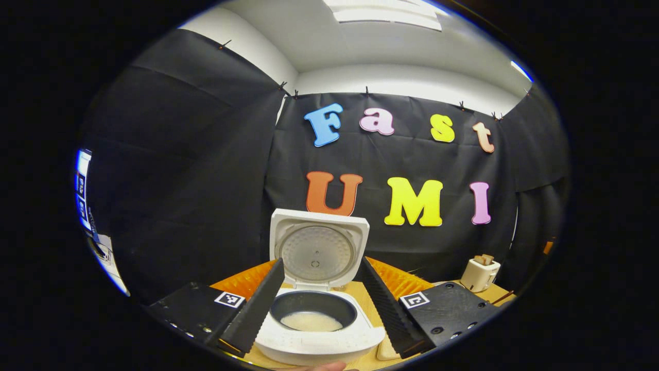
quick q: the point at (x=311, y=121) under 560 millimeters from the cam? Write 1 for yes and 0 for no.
0

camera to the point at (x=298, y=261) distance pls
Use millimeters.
384 millimeters.

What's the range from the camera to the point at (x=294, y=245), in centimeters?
37.5 centimeters.

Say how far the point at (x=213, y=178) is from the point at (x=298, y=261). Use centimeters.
64.3 centimeters.

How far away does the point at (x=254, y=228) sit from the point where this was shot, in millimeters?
885 millimeters.

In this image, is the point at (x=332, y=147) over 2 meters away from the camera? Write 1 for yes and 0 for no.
0

